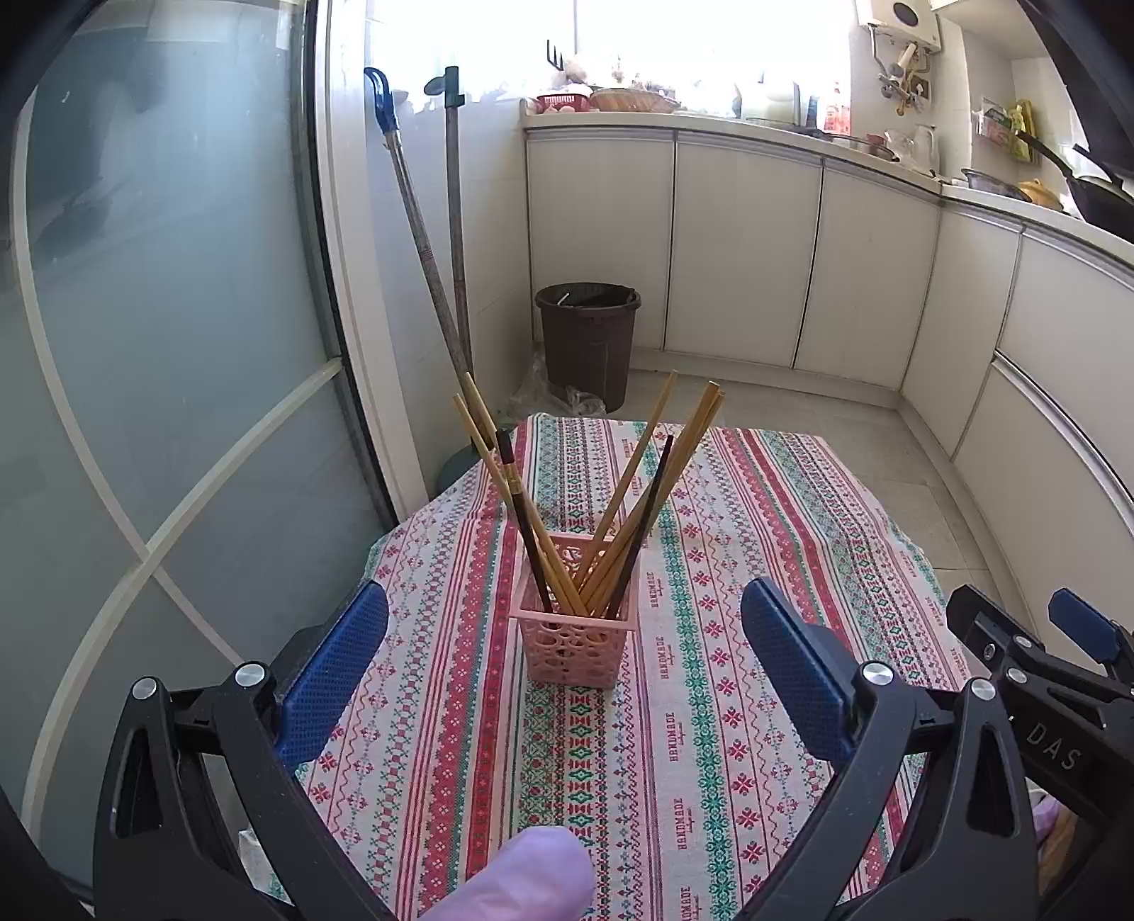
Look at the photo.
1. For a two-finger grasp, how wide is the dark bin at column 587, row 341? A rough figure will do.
221mm
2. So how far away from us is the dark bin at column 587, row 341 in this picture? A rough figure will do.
997mm
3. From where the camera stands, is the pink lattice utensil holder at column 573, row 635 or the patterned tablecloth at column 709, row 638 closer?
The pink lattice utensil holder
